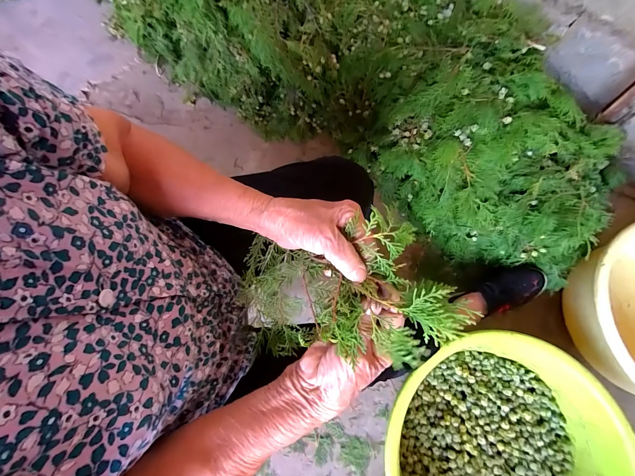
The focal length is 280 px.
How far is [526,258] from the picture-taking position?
66.8 cm

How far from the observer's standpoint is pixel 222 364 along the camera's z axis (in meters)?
0.340

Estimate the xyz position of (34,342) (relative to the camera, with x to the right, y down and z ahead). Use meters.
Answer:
(-0.175, 0.065, 0.175)

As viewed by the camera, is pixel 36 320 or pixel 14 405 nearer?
pixel 14 405

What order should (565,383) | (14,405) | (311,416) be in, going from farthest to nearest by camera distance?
(565,383) → (311,416) → (14,405)

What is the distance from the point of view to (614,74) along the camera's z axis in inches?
29.10

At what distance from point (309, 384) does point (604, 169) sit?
86.5 cm

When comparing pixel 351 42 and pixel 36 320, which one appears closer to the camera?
pixel 36 320

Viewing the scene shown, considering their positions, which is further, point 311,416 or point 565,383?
point 565,383

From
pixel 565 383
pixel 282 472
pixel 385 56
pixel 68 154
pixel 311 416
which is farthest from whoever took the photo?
pixel 385 56

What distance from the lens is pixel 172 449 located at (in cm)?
24.8

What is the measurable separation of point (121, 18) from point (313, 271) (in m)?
1.224

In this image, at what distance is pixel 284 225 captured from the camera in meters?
0.264

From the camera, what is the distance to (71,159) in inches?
8.49

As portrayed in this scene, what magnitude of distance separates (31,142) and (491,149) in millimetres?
711

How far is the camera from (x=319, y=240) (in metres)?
0.248

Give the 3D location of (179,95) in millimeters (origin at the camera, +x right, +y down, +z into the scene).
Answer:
(-456, -471, 939)

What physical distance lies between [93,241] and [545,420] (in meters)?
0.849

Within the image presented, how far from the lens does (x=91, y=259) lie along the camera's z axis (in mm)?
206

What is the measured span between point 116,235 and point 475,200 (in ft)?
2.154

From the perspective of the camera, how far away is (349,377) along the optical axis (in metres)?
0.243

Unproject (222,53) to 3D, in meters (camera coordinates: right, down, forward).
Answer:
(-0.266, -0.519, 0.799)

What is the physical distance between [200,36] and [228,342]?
864 mm
